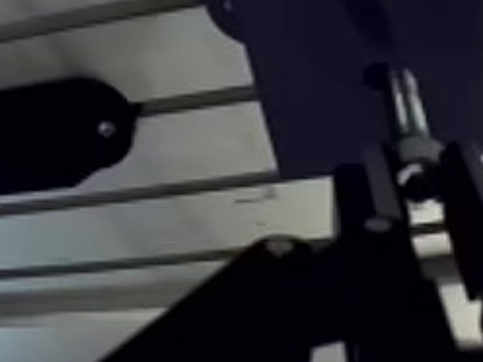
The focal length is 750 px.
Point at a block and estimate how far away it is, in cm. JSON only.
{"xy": [30, 139], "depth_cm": 31.1}
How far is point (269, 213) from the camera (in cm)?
36.2
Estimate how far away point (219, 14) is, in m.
0.28
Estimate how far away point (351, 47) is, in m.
0.22
